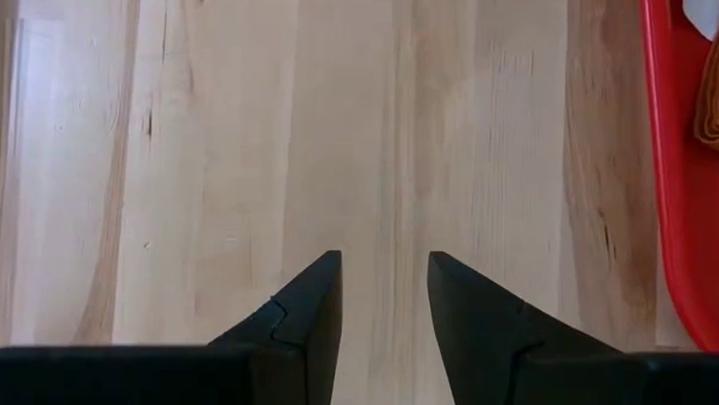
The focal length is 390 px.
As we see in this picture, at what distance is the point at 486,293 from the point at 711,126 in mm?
165

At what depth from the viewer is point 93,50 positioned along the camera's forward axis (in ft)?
0.688

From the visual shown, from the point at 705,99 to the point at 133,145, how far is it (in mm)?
276

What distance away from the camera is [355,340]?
190 mm

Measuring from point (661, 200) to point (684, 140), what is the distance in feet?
0.119

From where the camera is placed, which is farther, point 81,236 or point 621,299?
point 81,236

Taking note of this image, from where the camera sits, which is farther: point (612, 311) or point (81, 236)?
point (81, 236)

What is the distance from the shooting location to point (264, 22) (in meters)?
0.203

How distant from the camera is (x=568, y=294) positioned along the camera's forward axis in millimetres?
183

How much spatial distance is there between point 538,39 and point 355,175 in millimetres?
111

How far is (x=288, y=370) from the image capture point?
2.03 inches

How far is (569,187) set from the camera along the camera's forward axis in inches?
7.31

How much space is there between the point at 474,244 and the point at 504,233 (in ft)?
0.050

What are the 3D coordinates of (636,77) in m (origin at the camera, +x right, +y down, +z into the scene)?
(0.132, -0.059, 0.186)

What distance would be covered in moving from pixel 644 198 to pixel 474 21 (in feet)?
0.385

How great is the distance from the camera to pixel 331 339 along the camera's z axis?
89mm

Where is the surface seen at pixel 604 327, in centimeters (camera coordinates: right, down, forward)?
(11.4, 5.8, 18.1)

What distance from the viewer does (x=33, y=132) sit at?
0.210 meters

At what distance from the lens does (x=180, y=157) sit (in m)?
0.203

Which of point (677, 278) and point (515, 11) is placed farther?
point (515, 11)

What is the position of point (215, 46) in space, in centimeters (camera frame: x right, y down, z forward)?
(-7.6, -8.2, 20.4)
